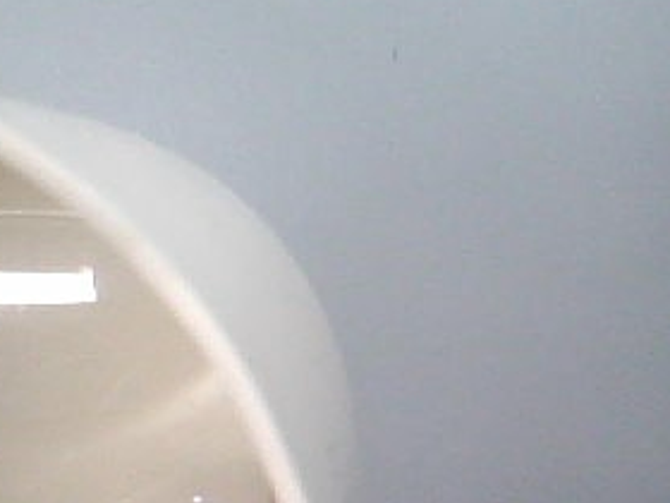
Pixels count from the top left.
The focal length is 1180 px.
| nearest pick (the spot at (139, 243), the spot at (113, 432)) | spot at (139, 243) |
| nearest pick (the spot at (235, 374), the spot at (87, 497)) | spot at (235, 374) |
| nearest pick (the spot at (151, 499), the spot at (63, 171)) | spot at (63, 171) |
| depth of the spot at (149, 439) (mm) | 174 |
